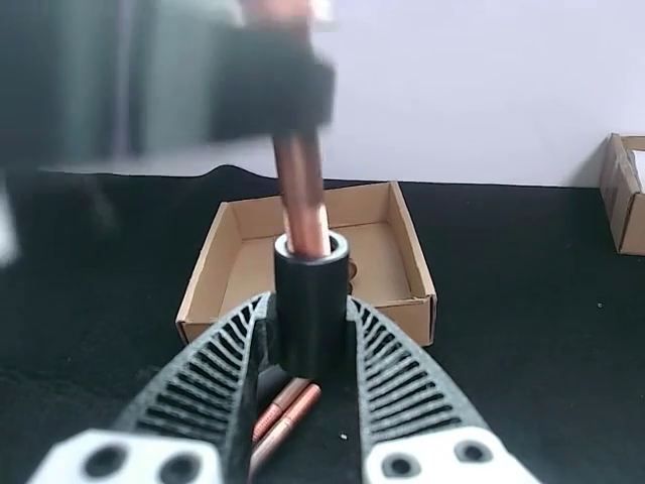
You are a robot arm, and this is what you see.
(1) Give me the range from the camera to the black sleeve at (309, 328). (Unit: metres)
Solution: Approximately 0.119 m
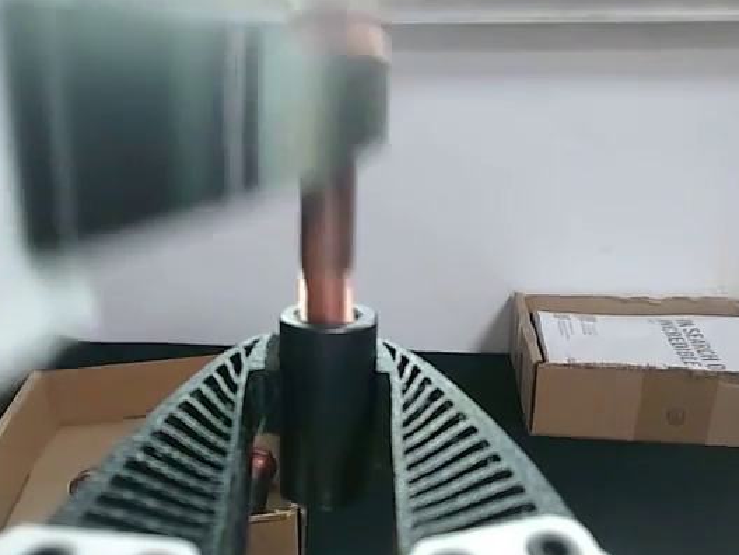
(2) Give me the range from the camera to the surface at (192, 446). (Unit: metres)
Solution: Approximately 0.098 m
